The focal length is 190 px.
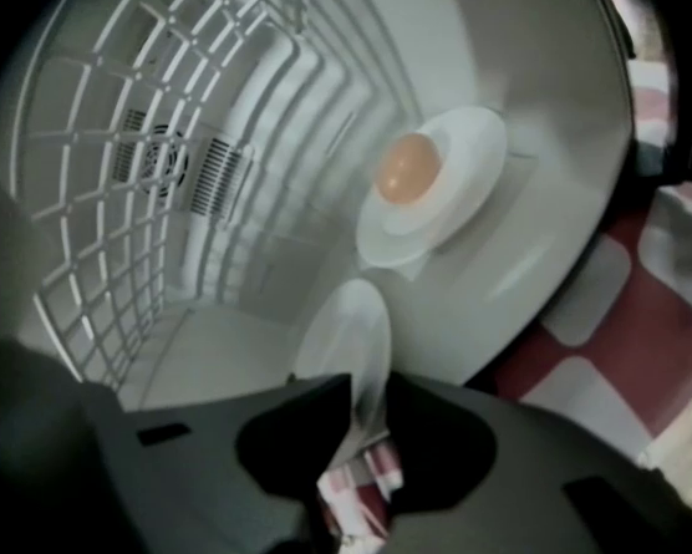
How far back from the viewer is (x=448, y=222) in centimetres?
9.6

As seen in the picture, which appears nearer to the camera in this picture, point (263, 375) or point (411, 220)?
point (411, 220)

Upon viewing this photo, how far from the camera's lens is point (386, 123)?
0.569 ft

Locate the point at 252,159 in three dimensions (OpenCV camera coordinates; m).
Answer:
(-0.102, -0.125, 0.175)

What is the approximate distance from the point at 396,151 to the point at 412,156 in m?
0.013

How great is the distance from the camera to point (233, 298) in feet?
0.831

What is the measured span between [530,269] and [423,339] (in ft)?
0.215

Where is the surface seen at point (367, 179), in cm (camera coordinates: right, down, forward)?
(2.4, -11.4, 20.6)

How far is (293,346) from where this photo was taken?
0.869 ft

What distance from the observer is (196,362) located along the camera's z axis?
0.177m

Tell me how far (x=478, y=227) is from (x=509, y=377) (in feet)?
0.302

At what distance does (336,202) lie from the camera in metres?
0.216

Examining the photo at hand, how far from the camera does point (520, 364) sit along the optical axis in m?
0.077

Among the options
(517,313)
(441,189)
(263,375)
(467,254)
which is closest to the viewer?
(517,313)

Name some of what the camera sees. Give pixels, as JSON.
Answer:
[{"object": "wire rack", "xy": [149, 156]}, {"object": "white plate", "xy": [349, 338]}]

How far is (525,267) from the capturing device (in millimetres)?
62

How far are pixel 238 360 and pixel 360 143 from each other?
0.295 metres

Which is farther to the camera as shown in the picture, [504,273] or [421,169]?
[421,169]
